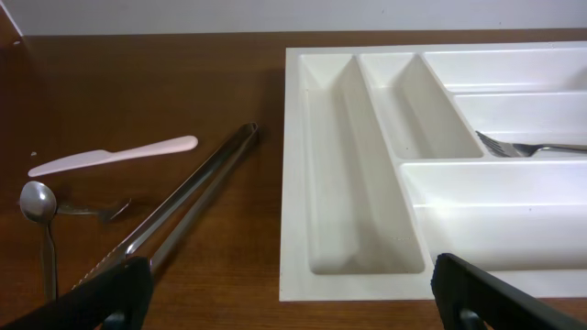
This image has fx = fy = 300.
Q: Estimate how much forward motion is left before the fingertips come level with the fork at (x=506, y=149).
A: Around 22.9 centimetres to go.
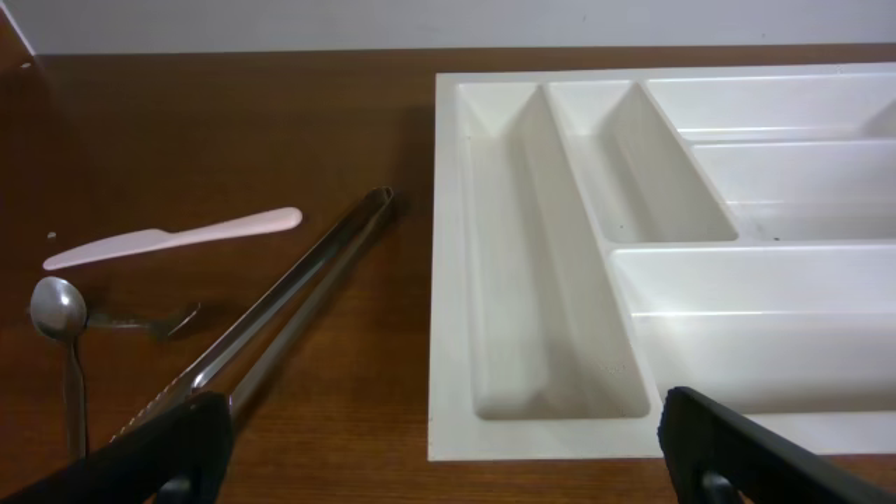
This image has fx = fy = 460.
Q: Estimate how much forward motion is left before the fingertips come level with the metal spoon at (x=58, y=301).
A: Around 15.5 centimetres to go.
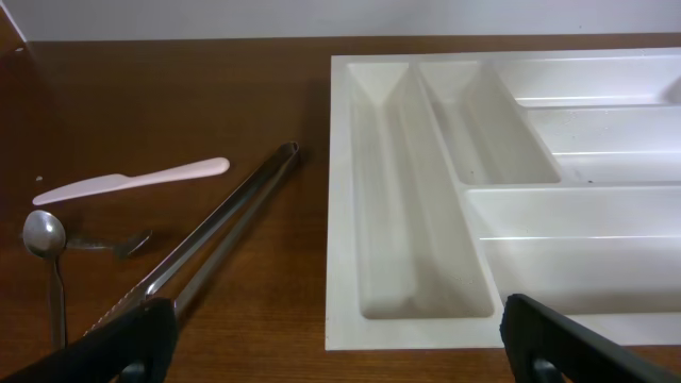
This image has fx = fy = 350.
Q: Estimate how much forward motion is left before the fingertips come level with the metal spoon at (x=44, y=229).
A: Around 15.5 centimetres to go.
